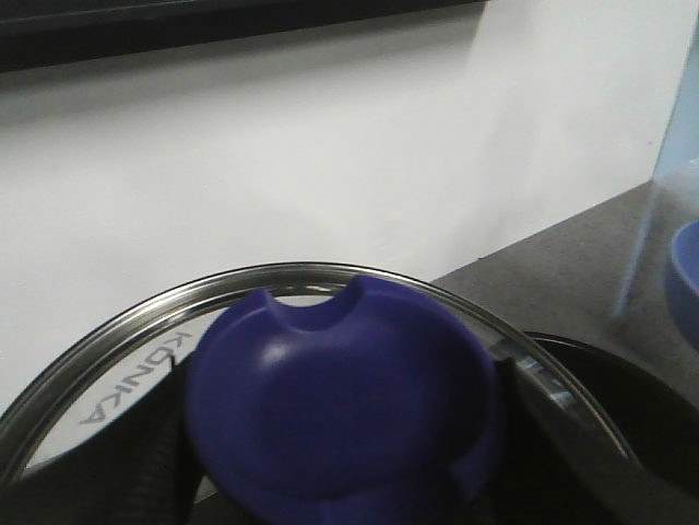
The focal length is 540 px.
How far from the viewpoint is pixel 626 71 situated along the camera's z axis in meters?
0.631

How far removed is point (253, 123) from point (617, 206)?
0.532 meters

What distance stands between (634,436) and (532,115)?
0.347 meters

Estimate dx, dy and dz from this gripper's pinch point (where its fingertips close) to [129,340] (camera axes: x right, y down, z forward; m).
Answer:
(-0.068, -0.002, 0.051)

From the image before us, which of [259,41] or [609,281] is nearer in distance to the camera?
[259,41]

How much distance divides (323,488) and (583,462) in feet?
0.146

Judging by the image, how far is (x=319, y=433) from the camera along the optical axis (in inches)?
4.04

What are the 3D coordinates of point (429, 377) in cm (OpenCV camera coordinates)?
(1.6, 2.8, 11.1)

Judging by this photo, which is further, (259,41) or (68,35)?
(259,41)

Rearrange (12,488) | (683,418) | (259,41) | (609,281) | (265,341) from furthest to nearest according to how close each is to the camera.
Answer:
(609,281)
(259,41)
(683,418)
(265,341)
(12,488)

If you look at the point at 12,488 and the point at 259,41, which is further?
the point at 259,41

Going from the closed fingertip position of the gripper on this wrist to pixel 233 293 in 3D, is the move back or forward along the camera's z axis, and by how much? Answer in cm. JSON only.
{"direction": "forward", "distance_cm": 6.9}

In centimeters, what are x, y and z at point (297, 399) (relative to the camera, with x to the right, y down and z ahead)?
(-1.0, 3.1, 10.7)

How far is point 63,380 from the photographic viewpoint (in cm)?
15.6

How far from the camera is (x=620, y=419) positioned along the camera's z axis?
13.09 inches

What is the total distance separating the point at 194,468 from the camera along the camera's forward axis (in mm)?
96

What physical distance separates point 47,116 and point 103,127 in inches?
1.18

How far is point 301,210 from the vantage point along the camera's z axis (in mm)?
447

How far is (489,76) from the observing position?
1.664 ft

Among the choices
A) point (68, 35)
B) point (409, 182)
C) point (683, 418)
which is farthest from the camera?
point (409, 182)

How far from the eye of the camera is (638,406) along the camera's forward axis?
1.072ft

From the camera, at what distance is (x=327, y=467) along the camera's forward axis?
99 mm

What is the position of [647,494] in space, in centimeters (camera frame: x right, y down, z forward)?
(3.7, 3.2, 6.8)

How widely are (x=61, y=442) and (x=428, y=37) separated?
1.308ft

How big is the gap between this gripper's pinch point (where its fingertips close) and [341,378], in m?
0.007

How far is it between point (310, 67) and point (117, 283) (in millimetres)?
207

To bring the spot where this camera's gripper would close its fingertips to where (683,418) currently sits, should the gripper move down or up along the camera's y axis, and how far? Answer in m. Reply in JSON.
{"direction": "down", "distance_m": 0.068}
